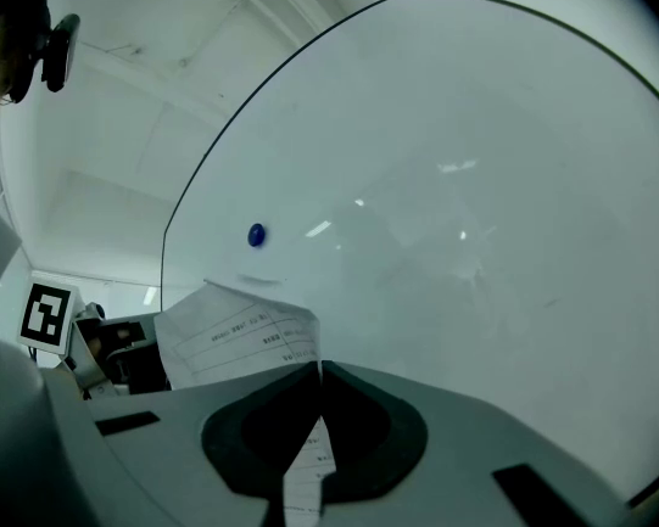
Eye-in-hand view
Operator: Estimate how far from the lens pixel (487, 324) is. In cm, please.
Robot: around 8.7 cm
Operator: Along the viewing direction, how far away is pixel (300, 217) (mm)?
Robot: around 184 mm
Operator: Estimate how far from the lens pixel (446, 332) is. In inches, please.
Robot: around 3.9 in
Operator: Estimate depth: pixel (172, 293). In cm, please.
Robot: around 43.6 cm
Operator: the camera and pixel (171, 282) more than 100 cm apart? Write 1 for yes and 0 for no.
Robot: 0
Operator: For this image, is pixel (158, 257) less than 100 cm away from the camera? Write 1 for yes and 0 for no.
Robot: 0
